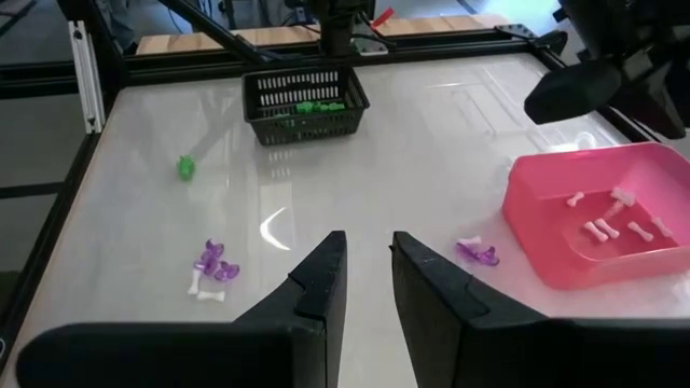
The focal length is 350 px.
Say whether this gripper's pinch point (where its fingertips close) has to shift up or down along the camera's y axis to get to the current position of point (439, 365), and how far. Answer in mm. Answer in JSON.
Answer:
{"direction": "down", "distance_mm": 17}

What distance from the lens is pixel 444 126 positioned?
500 mm

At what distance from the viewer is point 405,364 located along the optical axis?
0.938ft

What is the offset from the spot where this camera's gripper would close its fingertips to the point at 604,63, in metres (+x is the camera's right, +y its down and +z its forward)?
(0.188, -0.116, 0.155)

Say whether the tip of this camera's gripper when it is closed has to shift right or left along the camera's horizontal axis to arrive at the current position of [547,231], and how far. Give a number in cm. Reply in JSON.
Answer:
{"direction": "right", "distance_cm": 17.4}

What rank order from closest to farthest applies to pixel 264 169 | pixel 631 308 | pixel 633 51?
pixel 633 51 → pixel 631 308 → pixel 264 169

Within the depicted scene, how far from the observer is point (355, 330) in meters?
0.304

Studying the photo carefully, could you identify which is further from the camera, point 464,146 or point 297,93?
point 297,93

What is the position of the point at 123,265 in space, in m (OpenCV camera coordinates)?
(-0.216, 0.073, 0.343)

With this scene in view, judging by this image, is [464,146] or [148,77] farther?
[148,77]

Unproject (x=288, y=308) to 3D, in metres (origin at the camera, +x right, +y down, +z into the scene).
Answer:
(-0.010, 0.021, 0.062)

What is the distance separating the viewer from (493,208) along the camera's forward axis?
399mm

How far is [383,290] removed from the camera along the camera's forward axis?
1.081 ft

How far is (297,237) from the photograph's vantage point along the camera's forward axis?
1.210ft

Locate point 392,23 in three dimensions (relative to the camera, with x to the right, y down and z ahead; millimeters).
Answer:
(105, -352, 733)

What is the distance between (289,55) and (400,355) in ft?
1.651

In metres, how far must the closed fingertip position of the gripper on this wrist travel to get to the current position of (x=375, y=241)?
0.260

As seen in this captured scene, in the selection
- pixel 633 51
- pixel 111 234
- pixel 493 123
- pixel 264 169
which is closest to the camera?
pixel 633 51

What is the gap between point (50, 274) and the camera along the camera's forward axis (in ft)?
1.102

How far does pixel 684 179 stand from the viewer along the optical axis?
1.181ft

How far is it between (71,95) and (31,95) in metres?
0.050

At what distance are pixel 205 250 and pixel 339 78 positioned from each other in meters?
0.303

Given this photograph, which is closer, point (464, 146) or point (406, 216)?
point (406, 216)

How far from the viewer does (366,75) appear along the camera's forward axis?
0.594 metres

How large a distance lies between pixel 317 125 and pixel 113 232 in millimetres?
259

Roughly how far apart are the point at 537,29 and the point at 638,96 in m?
0.483

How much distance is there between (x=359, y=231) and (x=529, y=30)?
57.5 cm
